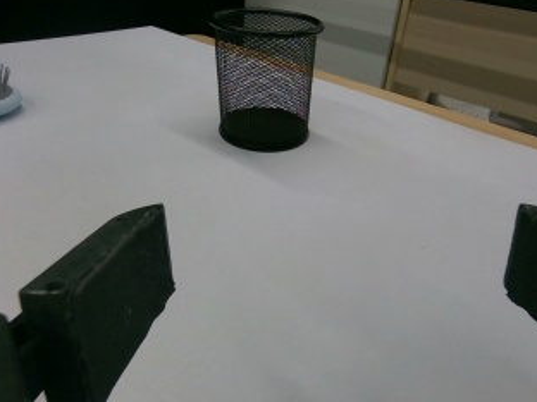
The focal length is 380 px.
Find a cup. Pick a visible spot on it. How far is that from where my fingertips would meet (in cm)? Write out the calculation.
Where the fingertips would meet: pixel (333, 217), depth ~ 11.2 cm
Cup: pixel (265, 36), depth ~ 26.5 cm
Ahead = object depth - fingertip depth = 26.5 - 11.2 = 15.3 cm
Right of the fingertips ~ -3.6 cm
Down from the fingertips ~ -11.9 cm
Distance = sqrt(ahead**2 + right**2 + down**2) = sqrt(15.3**2 + (-3.6)**2 + (-11.9)**2) = 19.7 cm
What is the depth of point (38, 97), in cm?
37.0
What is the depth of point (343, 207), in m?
0.265
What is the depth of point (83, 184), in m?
0.259
